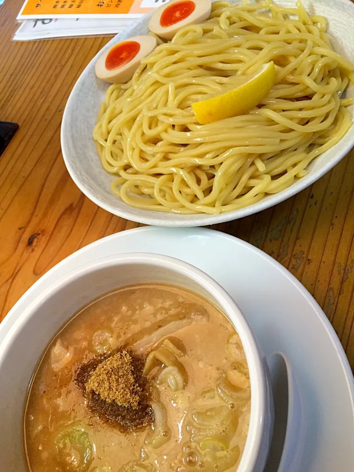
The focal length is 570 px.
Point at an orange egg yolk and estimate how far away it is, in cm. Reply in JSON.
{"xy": [121, 54], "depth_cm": 47.7}
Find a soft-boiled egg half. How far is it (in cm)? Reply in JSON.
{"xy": [124, 59], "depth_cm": 47.5}
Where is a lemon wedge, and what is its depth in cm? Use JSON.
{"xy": [237, 97], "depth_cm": 39.9}
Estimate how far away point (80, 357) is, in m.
0.331
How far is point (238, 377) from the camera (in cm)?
30.1
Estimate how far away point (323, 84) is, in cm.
42.8
